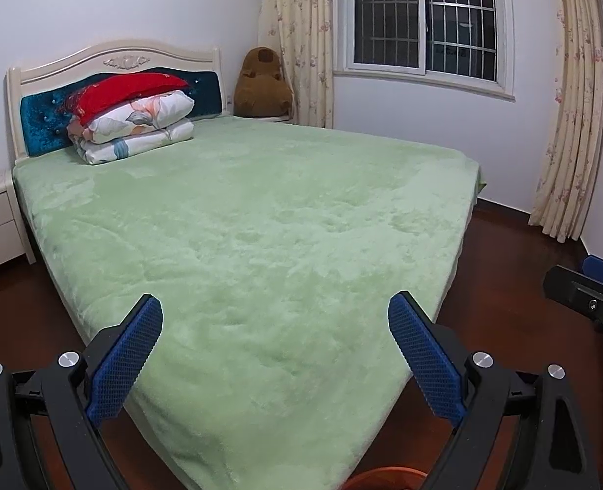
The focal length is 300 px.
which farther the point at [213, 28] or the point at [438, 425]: point at [213, 28]
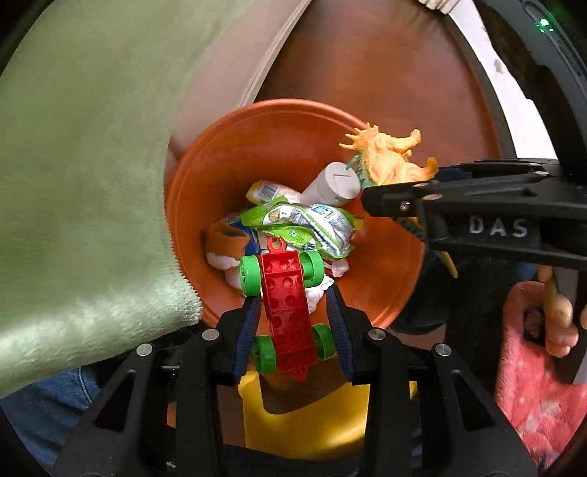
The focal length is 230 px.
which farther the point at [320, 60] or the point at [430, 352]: point at [320, 60]
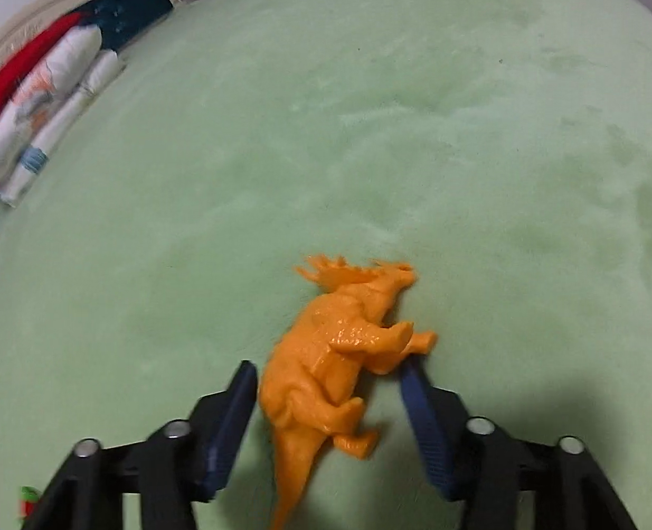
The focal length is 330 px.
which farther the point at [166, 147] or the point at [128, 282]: point at [166, 147]
